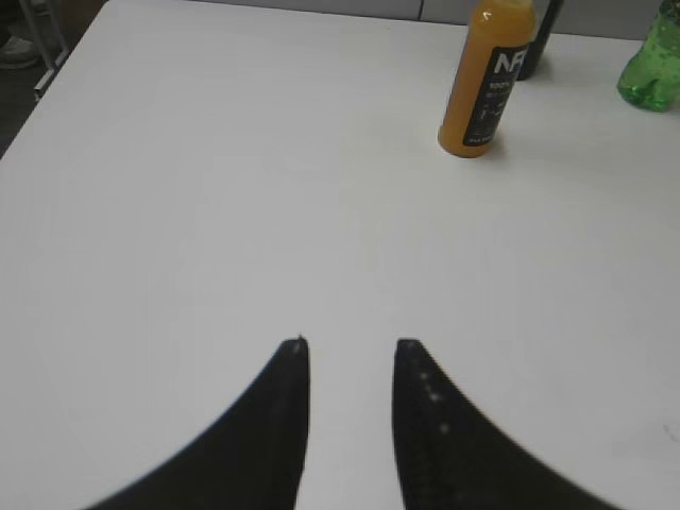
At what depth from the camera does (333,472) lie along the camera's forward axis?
304 mm

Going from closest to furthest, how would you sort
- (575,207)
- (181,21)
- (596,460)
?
(596,460) → (575,207) → (181,21)

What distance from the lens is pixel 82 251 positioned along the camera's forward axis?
0.402m

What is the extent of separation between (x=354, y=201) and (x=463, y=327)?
143 millimetres

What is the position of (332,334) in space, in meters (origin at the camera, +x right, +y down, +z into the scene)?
(-0.008, 0.065, 0.362)

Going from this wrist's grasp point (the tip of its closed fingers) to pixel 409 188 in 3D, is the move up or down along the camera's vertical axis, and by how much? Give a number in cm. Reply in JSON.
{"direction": "up", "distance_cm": 7.8}

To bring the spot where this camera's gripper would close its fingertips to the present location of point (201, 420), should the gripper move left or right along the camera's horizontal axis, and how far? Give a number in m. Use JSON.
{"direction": "left", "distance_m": 0.089}

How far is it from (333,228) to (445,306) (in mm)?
110

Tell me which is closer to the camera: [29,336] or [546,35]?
[29,336]

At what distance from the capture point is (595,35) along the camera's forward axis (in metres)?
0.630

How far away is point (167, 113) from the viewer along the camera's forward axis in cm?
51.3

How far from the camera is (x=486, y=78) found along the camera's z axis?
0.418 m

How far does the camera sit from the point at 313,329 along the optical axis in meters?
0.364

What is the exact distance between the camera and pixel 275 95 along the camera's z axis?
53.8 centimetres

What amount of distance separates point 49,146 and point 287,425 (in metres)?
0.481

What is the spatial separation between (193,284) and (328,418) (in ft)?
0.464

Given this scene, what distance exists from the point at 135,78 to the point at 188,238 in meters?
0.236

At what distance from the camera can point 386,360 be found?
35.0 cm

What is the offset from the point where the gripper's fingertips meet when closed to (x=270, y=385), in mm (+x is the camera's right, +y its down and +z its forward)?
(-15, -6, -25)

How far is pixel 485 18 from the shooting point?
0.390 meters

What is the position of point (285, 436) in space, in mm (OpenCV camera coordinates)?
(-10, 32, 87)

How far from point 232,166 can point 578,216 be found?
0.990 feet

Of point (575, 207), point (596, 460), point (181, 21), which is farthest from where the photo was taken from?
point (181, 21)

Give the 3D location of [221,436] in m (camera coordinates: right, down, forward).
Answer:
(-0.018, 0.029, 0.079)

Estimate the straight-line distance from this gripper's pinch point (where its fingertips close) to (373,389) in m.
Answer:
0.227

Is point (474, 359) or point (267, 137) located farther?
point (267, 137)

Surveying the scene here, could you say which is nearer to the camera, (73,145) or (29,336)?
(29,336)
